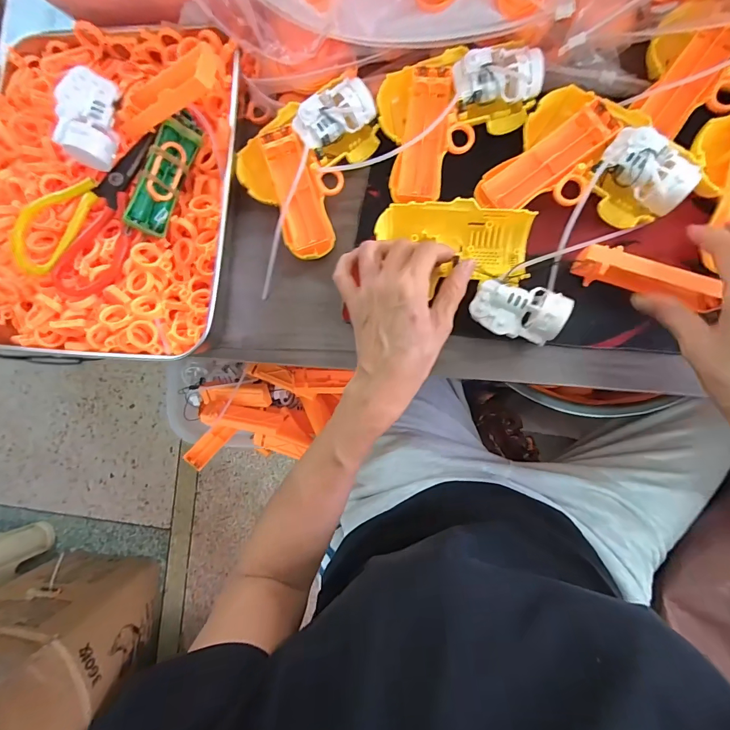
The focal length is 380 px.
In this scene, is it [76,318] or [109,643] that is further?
[109,643]

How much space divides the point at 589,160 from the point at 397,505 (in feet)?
1.21

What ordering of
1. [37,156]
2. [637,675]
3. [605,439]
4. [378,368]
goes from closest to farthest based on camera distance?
[637,675], [378,368], [37,156], [605,439]

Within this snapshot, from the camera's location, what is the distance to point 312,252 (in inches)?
13.83

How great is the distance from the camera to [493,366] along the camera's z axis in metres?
0.35

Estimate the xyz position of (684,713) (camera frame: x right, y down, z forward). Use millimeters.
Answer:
(146, 160, 172)

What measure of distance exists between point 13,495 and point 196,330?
4.319ft

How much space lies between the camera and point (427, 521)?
16.03 inches

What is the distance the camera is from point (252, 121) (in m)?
0.39

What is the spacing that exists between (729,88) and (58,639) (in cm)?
127.6

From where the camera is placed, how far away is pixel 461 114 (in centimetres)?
32.9

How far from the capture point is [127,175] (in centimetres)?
33.5

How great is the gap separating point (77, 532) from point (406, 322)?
132.9 centimetres

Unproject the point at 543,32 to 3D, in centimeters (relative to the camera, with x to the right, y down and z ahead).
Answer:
(15.6, -29.1, 32.9)

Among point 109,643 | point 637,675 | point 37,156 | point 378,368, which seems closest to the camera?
point 637,675

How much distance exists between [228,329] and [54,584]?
1008mm

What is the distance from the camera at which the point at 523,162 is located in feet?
1.06

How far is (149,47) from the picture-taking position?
0.35m

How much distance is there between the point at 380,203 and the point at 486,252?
10.9 centimetres

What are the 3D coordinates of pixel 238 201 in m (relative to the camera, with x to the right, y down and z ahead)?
(-0.124, -0.160, 0.368)

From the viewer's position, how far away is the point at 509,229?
1.076 ft

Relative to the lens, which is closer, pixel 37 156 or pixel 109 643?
pixel 37 156
